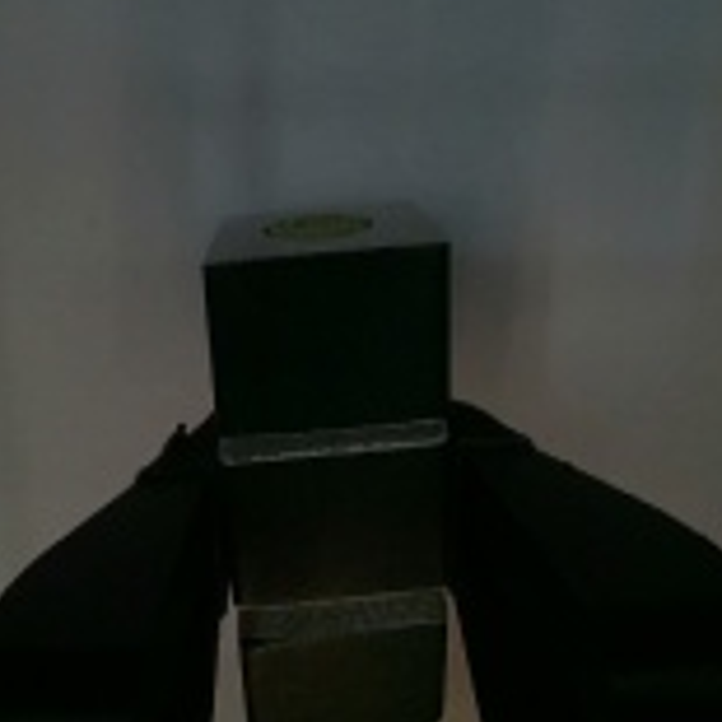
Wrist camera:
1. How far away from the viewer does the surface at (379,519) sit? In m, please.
0.106m
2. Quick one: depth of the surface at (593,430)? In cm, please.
15.1cm
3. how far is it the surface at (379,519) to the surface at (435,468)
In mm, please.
10mm
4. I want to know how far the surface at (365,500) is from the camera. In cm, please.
10.5cm
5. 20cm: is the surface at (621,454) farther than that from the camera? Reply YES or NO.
NO
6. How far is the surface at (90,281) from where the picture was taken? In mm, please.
146mm
